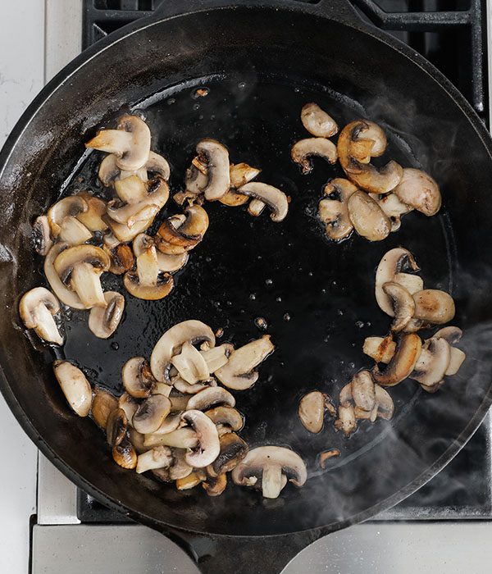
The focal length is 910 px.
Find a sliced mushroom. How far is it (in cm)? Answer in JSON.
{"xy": [270, 470], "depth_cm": 52.2}
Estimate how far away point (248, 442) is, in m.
0.533
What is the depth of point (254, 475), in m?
0.524
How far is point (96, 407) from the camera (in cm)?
52.5
